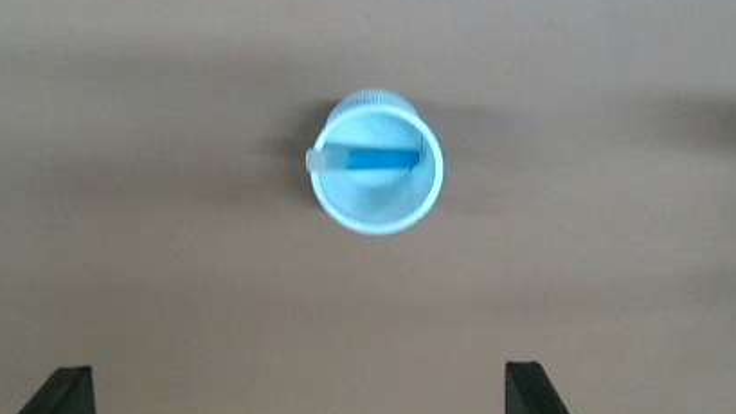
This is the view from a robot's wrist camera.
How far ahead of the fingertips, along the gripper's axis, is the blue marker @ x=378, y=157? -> Around 38.4 centimeters.
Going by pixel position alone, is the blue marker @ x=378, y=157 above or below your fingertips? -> Above.
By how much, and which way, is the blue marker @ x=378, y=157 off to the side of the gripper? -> Right: 4.0 centimeters.
